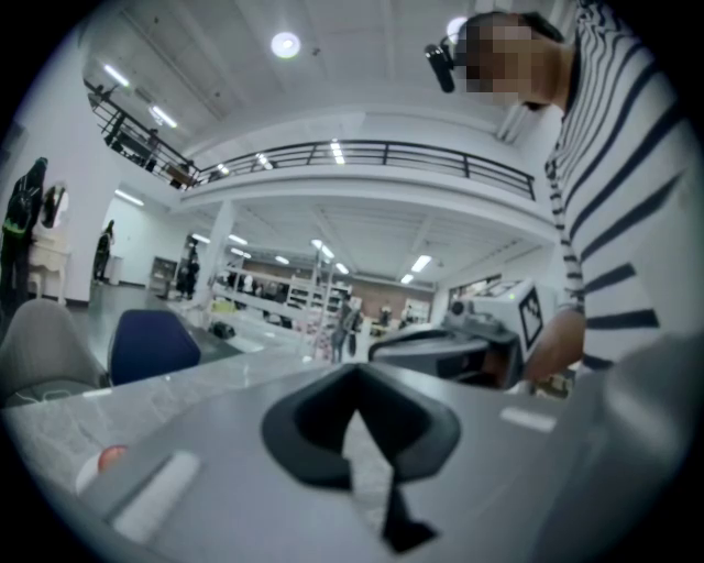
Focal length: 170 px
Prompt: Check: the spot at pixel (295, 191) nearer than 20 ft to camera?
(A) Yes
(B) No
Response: (A)

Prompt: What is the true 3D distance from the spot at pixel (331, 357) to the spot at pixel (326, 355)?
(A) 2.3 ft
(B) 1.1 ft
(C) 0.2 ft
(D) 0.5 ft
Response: (D)

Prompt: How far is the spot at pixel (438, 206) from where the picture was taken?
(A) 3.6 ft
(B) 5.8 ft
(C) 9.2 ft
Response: (B)

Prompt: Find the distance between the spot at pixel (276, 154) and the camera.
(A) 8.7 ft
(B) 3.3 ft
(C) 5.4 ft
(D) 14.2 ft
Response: (A)

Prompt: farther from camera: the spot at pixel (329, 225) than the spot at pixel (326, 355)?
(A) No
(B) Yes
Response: (B)

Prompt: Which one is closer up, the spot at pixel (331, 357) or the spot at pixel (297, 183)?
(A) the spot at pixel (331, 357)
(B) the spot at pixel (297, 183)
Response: (B)

